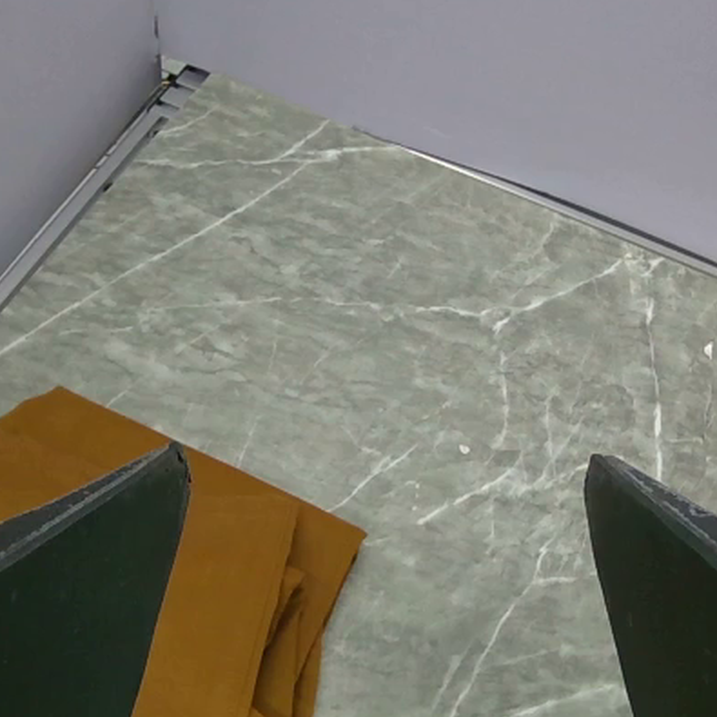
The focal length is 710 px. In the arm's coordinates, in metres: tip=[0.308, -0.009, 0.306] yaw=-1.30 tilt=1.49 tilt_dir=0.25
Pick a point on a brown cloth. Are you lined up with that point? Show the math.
Brown cloth: pixel (224, 707)
Spot straight below the gripper: (266, 699)
Gap right in the picture ≈ -0.021 m
Gap up in the picture ≈ -0.010 m
Picture right, in the arm's axes = (cos(yaw), sin(yaw)) = (cos(-1.30), sin(-1.30)) = (0.267, -0.964)
Picture up, in the arm's axes = (-sin(yaw), cos(yaw)) = (0.964, 0.267)
Move = gap right × picture right + gap up × picture up = -0.021 × (0.267, -0.964) + (-0.010) × (0.964, 0.267) = (-0.015, 0.018) m
Goal = tip + move = (0.308, -0.009) + (-0.015, 0.018) = (0.293, 0.009) m
Length of the move = √((-0.015)² + 0.018²) = 0.023 m
Lined up (within 0.02 m)? 0.023 ≥ 0.02, so no
